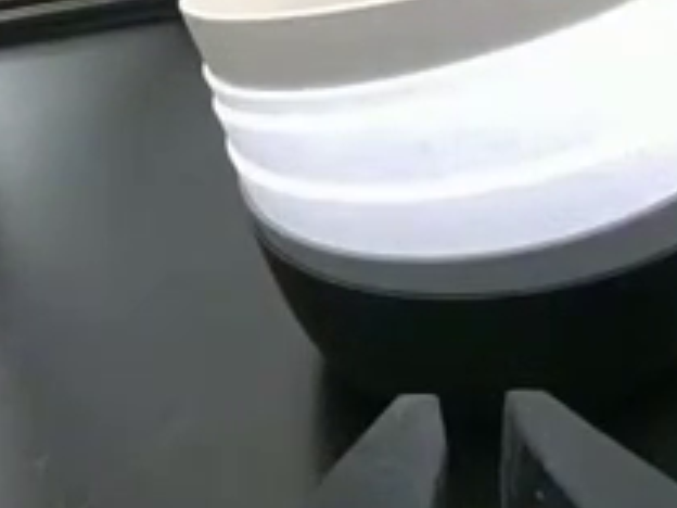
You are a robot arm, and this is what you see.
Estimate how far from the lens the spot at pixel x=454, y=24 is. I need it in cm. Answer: About 23.8 cm
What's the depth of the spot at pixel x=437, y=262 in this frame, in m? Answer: About 0.270 m
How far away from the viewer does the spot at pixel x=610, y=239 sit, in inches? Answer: About 10.4 in
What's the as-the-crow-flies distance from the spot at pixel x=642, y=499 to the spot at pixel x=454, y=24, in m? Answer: About 0.174 m
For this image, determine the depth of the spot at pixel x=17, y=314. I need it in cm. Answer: About 42.2 cm
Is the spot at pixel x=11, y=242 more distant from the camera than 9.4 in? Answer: Yep
